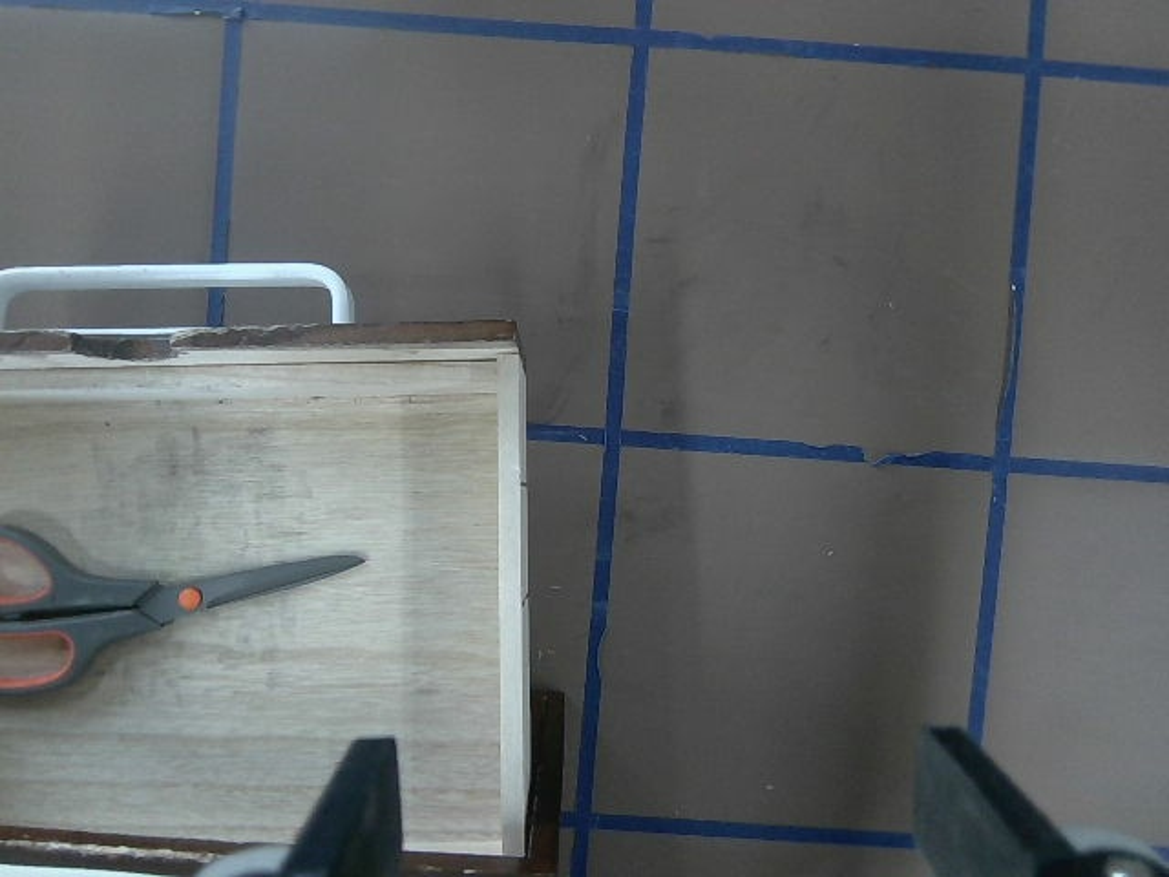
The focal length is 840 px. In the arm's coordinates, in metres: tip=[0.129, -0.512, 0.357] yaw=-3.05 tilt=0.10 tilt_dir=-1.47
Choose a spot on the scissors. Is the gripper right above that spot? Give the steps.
Scissors: at (63, 612)
Going straight down, the gripper lands at: (612, 540)
Gap right in the image ≈ -0.252 m
Gap up in the image ≈ -0.014 m
Image right, in the arm's axes = (cos(yaw), sin(yaw)) = (cos(-3.05), sin(-3.05)) = (-0.996, -0.091)
Image up, in the arm's axes = (-sin(yaw), cos(yaw)) = (0.091, -0.996)
Move = gap right × image right + gap up × image up = -0.252 × (-0.996, -0.091) + (-0.014) × (0.091, -0.996) = (0.250, 0.037) m
Goal = tip + move = (0.129, -0.512) + (0.250, 0.037) = (0.379, -0.475) m
Distance to move = √(0.250² + 0.037²) = 0.253 m
Lined up (within 0.02 m)? 0.253 ≥ 0.02, so no
